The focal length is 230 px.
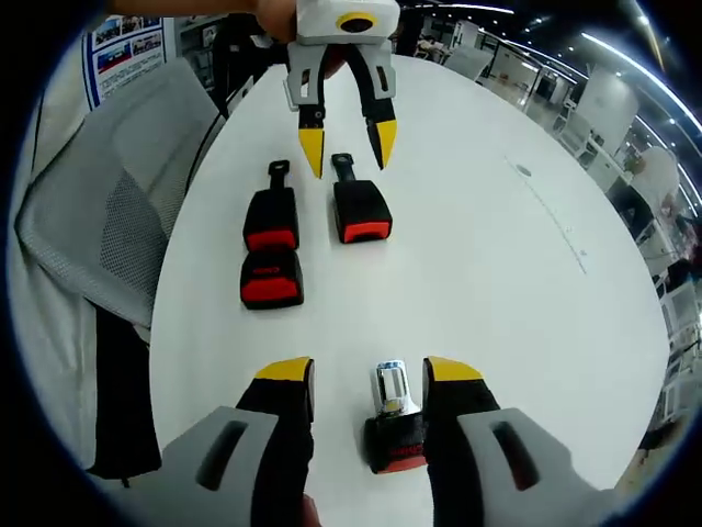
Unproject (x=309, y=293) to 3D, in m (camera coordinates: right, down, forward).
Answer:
(-0.040, 0.025, 0.193)

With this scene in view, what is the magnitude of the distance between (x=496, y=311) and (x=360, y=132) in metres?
0.34

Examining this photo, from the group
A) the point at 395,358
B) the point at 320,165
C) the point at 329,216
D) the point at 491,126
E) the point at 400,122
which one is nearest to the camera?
the point at 395,358

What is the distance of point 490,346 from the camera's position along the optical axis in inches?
7.09

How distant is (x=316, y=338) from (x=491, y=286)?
0.18 metres

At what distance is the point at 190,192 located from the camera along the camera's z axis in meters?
0.25

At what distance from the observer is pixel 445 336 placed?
0.18 metres

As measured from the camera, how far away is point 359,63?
0.519ft

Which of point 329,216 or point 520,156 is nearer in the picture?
point 329,216

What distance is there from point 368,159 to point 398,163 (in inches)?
1.74

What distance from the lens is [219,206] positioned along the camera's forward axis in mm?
237

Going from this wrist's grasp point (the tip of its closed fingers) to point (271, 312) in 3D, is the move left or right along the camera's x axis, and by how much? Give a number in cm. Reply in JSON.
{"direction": "left", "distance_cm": 7.4}

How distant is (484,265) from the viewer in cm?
23.1

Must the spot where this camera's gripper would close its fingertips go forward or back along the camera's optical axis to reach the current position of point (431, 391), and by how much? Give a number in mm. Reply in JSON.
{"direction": "back", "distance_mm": 46}

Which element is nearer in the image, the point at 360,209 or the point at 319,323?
the point at 319,323

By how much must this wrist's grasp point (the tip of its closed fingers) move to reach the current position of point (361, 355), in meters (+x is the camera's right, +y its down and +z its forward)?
(0.000, 0.008, 0.043)

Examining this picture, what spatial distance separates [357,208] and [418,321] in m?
0.12

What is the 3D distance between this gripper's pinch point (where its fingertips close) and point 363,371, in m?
0.04

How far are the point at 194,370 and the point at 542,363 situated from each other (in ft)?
1.09

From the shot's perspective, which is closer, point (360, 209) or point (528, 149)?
point (360, 209)

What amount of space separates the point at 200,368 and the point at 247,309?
2.66 inches

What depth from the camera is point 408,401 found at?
0.14 meters

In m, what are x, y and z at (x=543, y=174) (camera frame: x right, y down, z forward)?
(0.439, -0.211, 0.385)

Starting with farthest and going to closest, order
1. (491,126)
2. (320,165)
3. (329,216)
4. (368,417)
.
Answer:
(491,126) > (329,216) > (320,165) > (368,417)

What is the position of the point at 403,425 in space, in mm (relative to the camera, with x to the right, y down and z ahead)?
(30, 105, 122)

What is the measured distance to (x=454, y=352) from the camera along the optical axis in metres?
0.18

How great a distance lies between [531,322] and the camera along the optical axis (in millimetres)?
198
